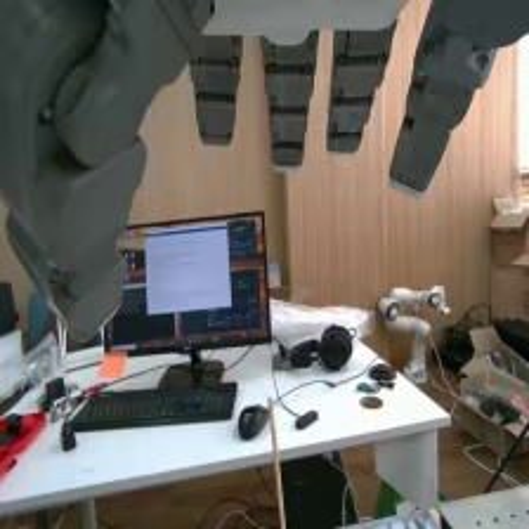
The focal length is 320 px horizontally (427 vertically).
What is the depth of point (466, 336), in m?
2.809
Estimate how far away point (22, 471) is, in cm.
71.2
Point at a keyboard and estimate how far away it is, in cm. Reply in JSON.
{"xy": [109, 409], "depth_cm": 89.1}
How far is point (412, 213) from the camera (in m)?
2.828
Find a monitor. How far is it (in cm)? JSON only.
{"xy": [192, 286], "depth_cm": 104.5}
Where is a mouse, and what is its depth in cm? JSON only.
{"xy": [251, 421], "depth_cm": 75.5}
